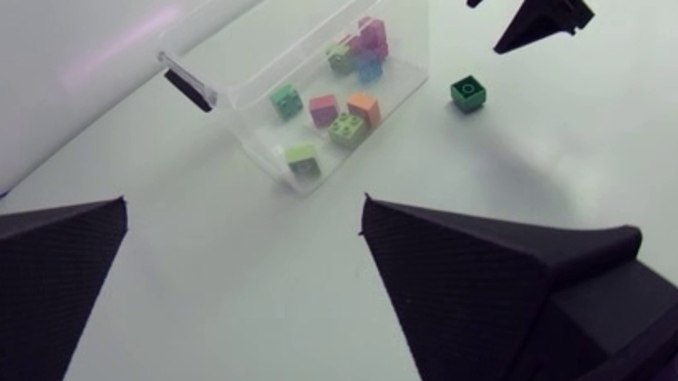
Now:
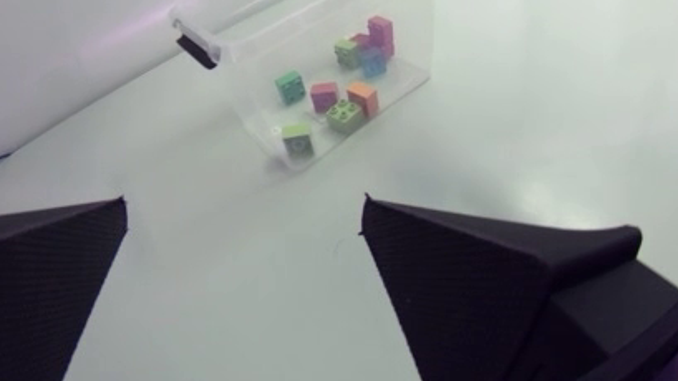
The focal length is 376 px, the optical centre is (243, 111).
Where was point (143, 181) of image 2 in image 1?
[149, 214]
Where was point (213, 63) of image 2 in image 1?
[209, 107]
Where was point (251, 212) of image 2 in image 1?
[264, 239]
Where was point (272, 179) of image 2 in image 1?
[280, 203]
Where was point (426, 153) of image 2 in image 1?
[433, 159]
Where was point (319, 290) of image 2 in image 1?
[343, 314]
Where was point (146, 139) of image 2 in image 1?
[145, 168]
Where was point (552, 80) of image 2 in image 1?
[550, 66]
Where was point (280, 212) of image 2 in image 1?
[295, 237]
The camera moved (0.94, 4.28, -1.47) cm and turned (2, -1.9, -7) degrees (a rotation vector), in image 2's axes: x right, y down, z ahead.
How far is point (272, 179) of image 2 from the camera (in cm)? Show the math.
Same point in image 1: (280, 203)
Lens distortion: small
Corrected for the turn = (280, 203) rotated by (-2, 1.9, 7) degrees = (281, 222)
Disparity in y = 222 - 179 = 43 px
Pixels from centre = 222 - 111 = 111 px
Depth = (focal length * move down - pixels from centre * move ahead) / disparity = (376 * 4.28 - 111 * (-1.47)) / 43 = (1609.28 - (-163.17)) / 43 = 1772.45 / 43 = 41.2 cm
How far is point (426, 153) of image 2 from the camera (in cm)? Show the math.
Same point in image 1: (433, 159)
Lens distortion: too large to triangulate
Depth ~ 35.7 cm
